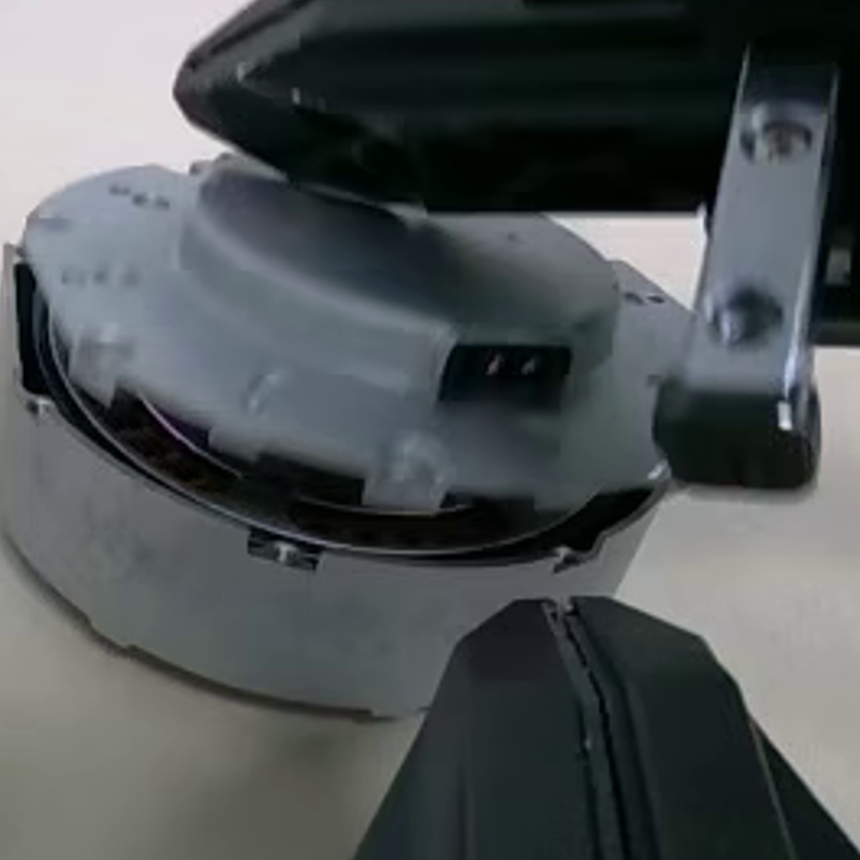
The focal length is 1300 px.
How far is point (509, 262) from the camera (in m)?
0.164
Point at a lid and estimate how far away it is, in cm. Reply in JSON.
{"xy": [343, 320], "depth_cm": 14.7}
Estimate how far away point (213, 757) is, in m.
0.156
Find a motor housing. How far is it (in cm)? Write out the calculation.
Location: (148, 548)
Opposite edges: (12, 380), (653, 510)
Apparent span = sqrt((653 - 12)**2 + (510 - 380)**2) = 654 px
Physical span ~ 7.7 cm
Depth = focal length * physical span / apparent span = 1300 * 7.7 / 654 = 15.3 cm
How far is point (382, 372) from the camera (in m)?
0.150
